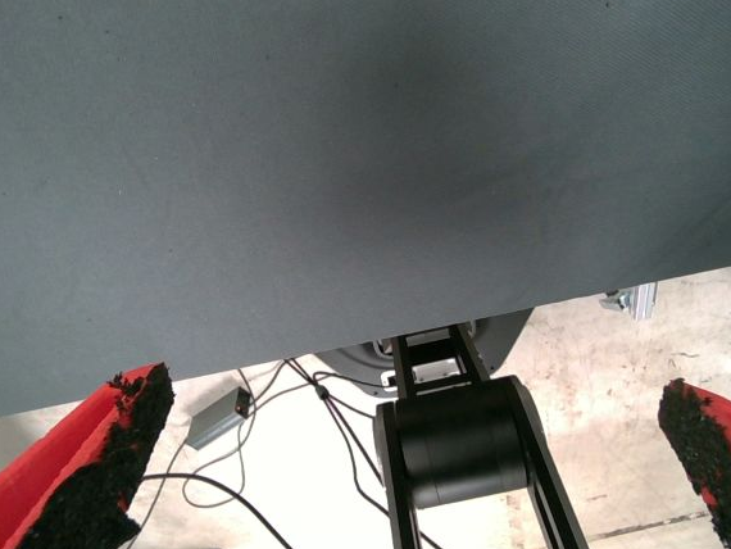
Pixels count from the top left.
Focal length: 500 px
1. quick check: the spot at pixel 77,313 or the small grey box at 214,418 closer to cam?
spot at pixel 77,313
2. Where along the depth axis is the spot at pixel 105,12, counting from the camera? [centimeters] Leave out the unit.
17.8
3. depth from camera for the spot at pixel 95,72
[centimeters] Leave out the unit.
18.8
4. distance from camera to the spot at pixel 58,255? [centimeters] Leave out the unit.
23.1
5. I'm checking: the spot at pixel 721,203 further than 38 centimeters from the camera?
No.
